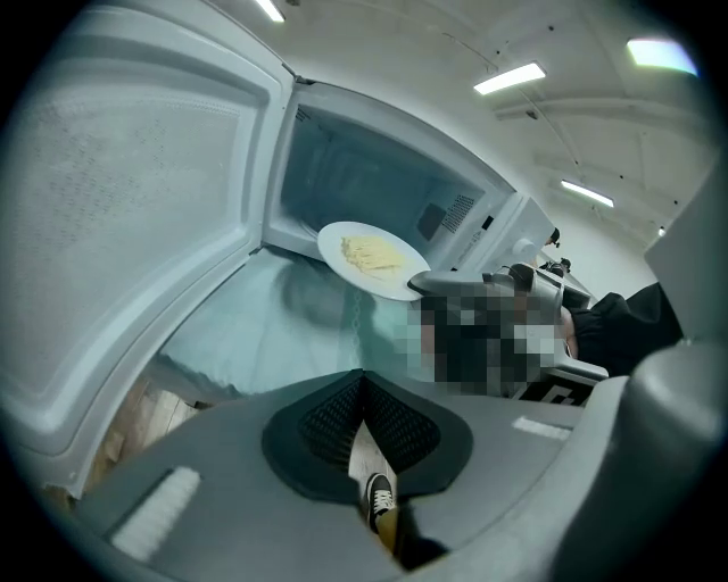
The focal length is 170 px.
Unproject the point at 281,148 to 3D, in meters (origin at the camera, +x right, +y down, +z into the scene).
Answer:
(-0.102, -0.175, 0.168)

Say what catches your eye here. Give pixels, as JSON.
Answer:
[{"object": "microwave door", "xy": [124, 229]}, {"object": "plate", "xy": [370, 258]}]

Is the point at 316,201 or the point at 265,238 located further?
the point at 316,201

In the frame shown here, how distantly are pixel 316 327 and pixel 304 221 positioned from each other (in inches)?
7.96

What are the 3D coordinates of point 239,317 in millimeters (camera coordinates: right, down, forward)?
(-134, 33, 162)

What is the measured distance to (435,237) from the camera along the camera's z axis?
0.984 feet

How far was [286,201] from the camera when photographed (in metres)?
0.264

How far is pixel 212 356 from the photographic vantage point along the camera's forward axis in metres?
0.120

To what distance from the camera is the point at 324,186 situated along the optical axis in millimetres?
382

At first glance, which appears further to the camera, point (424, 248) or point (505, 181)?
point (424, 248)

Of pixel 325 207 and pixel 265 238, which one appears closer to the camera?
pixel 265 238

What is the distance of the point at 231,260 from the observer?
0.587 ft

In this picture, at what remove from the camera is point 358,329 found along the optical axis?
0.729ft

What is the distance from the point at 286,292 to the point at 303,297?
0.023 metres

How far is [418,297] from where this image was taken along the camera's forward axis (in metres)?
0.179

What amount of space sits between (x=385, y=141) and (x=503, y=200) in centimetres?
18.5

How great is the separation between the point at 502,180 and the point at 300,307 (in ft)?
1.063

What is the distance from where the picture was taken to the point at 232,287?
183 mm
